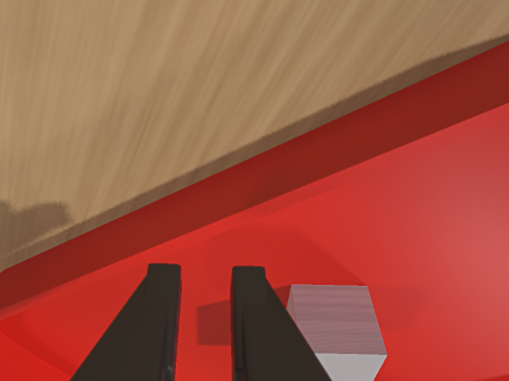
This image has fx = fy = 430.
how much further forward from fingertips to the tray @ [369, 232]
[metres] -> Around 0.048 m to go.
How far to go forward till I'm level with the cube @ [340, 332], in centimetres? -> Roughly 2.4 cm.
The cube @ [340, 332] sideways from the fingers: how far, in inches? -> Something like 2.0 in right.
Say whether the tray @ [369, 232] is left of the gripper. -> No.
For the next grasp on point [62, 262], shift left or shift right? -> Going by the photo, left.
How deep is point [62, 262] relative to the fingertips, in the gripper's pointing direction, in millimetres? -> Around 40 mm forward.
